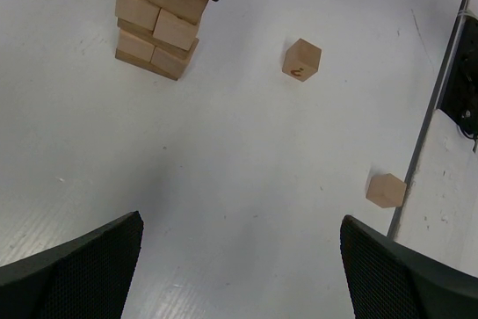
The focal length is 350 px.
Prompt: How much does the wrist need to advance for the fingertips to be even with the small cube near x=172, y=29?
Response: About 0.168 metres along the axis.

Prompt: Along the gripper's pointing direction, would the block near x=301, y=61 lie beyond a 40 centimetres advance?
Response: nope

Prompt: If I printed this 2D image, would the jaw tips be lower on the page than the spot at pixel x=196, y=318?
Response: Nope.

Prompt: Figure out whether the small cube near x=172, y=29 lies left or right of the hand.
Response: The answer is left.

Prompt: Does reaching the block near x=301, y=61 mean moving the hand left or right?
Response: That's right.

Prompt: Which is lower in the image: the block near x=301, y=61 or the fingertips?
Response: In the image, the fingertips appear lower than the block near x=301, y=61.

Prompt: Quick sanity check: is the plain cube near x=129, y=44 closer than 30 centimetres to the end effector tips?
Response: yep

